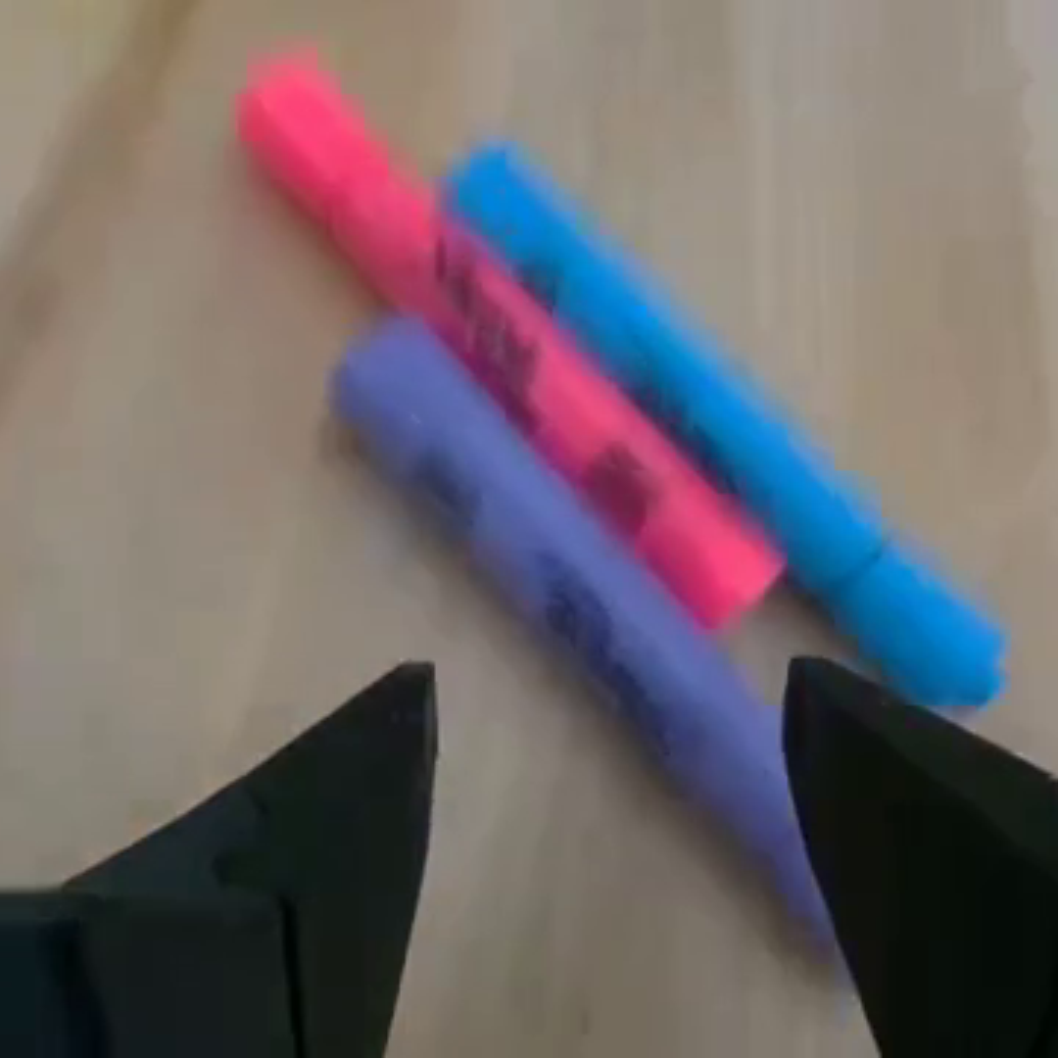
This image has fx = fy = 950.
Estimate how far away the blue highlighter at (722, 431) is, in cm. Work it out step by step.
Real size: about 12.3 cm
Endpoints: (457, 162), (989, 702)
Apparent size = sqrt((989 - 457)^2 + (702 - 162)^2) = 758 px
Depth = focal length * real size / apparent size = 950 * 12.3 / 758 = 15.4 cm
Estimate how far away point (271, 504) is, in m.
0.145
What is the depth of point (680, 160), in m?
0.205
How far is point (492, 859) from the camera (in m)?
0.130
